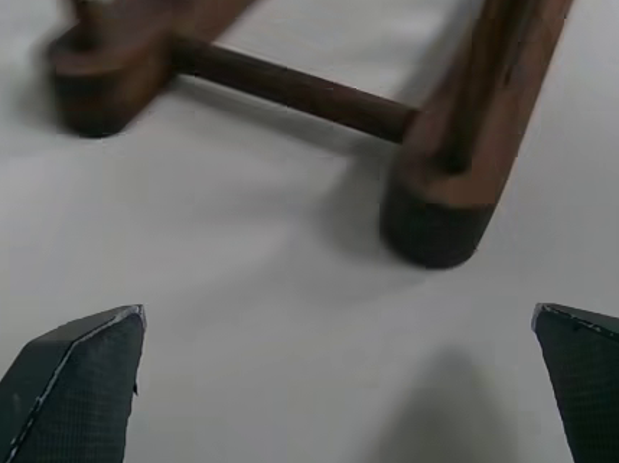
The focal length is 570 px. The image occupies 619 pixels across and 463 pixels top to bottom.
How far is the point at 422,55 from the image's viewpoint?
208 mm

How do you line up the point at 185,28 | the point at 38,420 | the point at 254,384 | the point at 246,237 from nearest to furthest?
1. the point at 38,420
2. the point at 254,384
3. the point at 246,237
4. the point at 185,28

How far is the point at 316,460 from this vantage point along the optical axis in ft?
0.35

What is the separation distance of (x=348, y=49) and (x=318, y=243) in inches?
3.64

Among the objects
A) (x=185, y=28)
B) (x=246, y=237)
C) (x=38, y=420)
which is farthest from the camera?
(x=185, y=28)

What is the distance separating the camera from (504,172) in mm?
141

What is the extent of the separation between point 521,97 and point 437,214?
0.05 meters

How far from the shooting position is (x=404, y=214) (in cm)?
13.8

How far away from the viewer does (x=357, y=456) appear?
0.11 metres

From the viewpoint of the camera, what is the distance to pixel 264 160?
16.5cm

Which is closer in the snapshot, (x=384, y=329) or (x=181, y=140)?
(x=384, y=329)

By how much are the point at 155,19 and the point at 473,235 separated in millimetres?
118

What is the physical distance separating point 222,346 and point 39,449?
6.0 cm

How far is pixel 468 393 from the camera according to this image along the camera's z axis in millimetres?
117

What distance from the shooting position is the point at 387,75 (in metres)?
0.20

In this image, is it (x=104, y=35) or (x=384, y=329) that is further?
(x=104, y=35)

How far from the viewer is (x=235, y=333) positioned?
123 mm

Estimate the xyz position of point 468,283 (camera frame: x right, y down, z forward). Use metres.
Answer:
(0.039, 0.013, 0.139)

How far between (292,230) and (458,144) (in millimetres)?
45

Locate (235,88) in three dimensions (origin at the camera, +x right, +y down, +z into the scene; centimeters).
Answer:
(-2.3, -4.4, 17.8)

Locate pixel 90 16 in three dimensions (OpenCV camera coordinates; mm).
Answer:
(-62, -61, 161)

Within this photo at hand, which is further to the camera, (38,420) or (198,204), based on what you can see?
(198,204)

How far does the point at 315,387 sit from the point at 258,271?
0.110 feet
